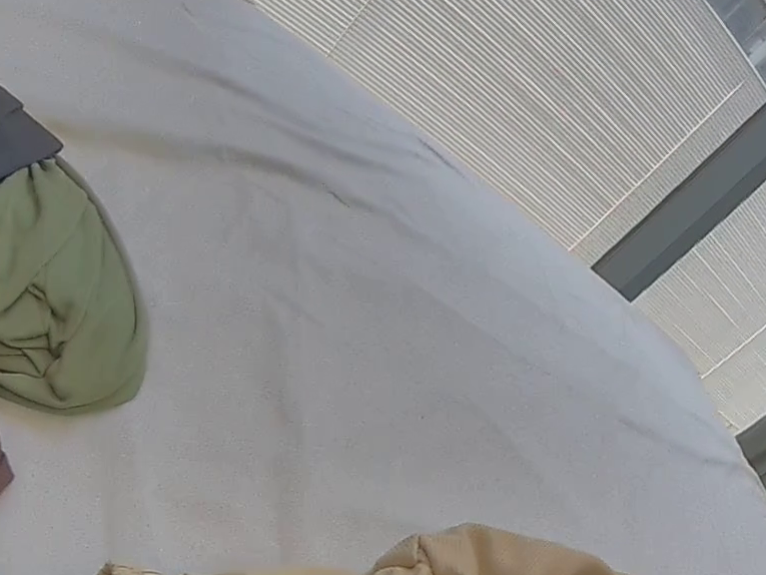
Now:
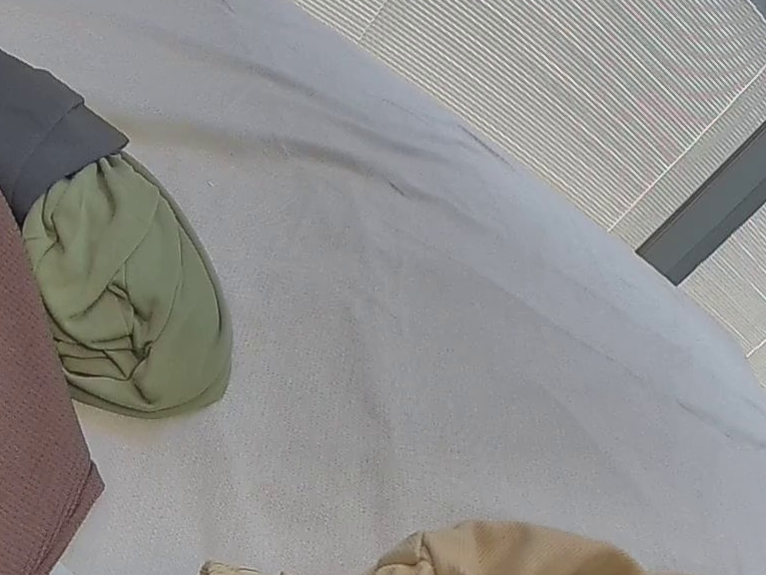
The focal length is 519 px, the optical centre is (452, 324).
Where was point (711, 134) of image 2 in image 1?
[670, 154]
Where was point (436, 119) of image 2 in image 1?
[392, 130]
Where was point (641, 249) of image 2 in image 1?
[596, 265]
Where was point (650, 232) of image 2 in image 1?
[607, 248]
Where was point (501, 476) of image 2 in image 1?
[414, 485]
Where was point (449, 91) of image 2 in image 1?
[410, 102]
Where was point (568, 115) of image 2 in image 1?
[528, 130]
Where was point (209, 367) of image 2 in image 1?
[122, 367]
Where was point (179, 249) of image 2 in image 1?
[101, 254]
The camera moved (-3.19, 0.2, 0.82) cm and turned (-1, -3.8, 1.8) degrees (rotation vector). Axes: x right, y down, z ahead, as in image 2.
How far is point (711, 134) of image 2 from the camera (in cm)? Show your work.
Same point in image 1: (670, 154)
Lens distortion: too large to triangulate
Depth: about 130.7 cm
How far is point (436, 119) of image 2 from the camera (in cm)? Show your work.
Same point in image 1: (392, 130)
Lens distortion: too large to triangulate
Depth: about 92.4 cm
